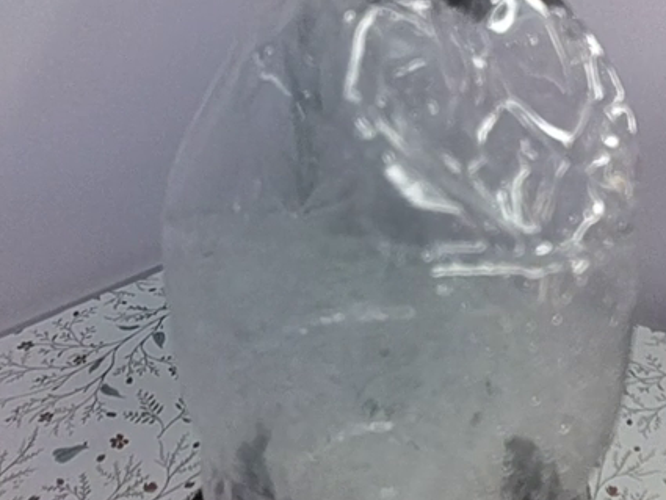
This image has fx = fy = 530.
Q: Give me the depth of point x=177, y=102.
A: 68 cm.
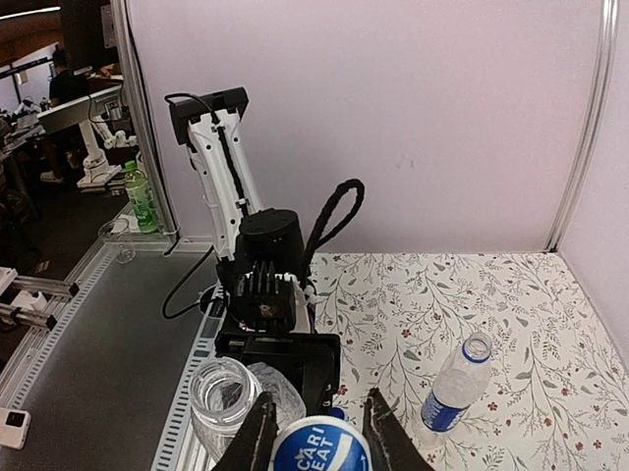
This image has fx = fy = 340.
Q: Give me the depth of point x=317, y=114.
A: 65 cm.
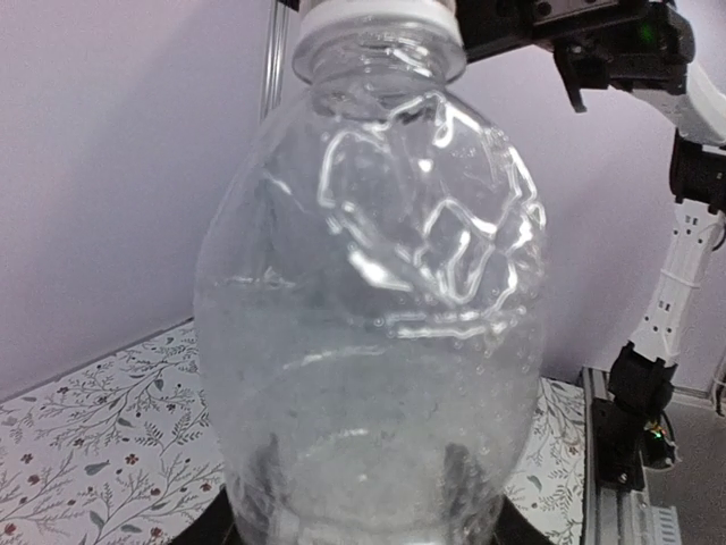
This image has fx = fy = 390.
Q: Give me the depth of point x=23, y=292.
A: 41 cm.
